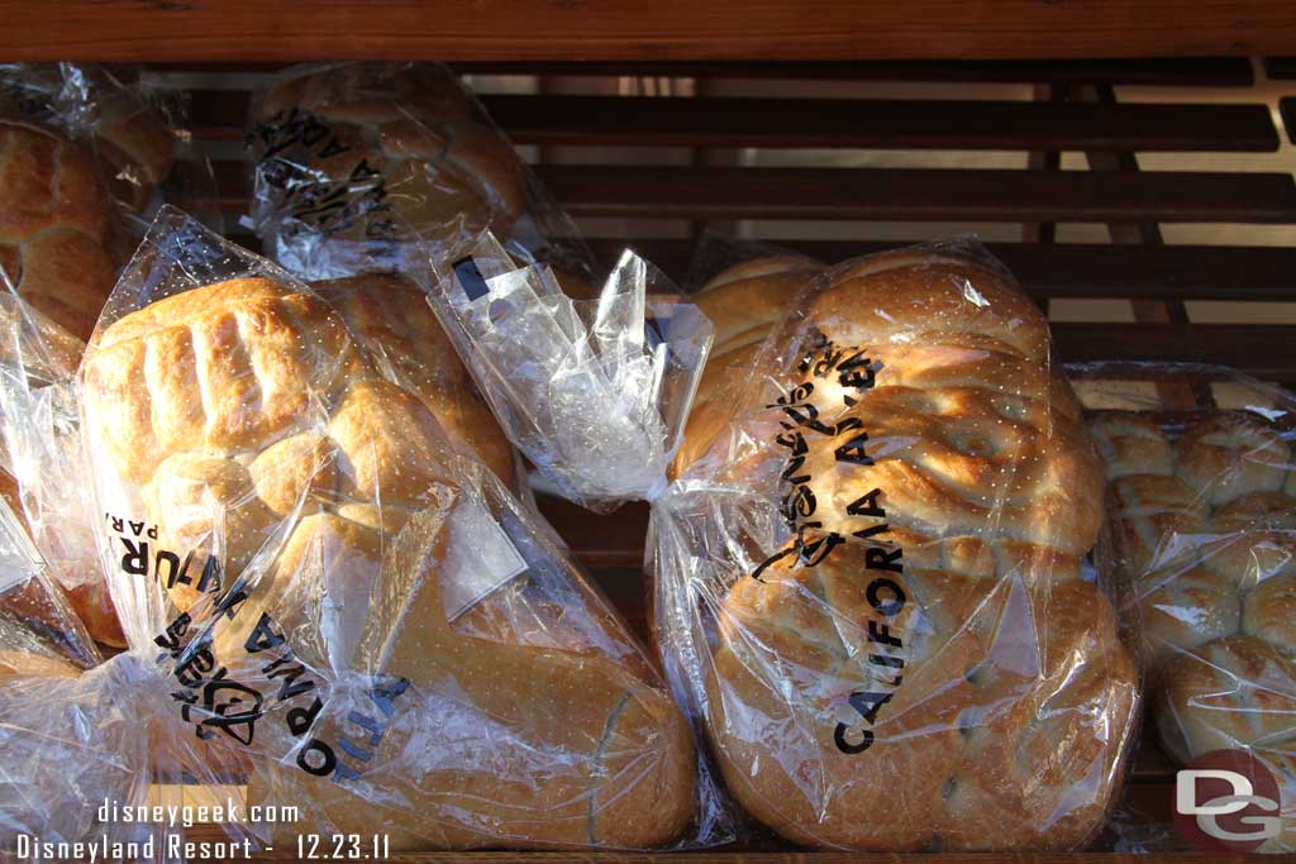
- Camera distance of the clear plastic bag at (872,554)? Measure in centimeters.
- Seen from the camera, the clear plastic bag at (872,554) lies at a depth of 82.4 centimeters.
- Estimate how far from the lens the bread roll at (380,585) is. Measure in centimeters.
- The bread roll at (380,585) is at a depth of 80.9 centimeters.
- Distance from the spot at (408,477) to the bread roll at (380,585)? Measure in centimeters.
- The vector from the bread roll at (380,585) to the spot at (408,477) has a length of 4.8 centimeters.
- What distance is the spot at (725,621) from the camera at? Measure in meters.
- The distance between the lens and the spot at (725,621) is 0.837 meters.
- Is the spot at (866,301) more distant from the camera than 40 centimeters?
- yep
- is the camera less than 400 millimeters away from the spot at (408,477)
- nope
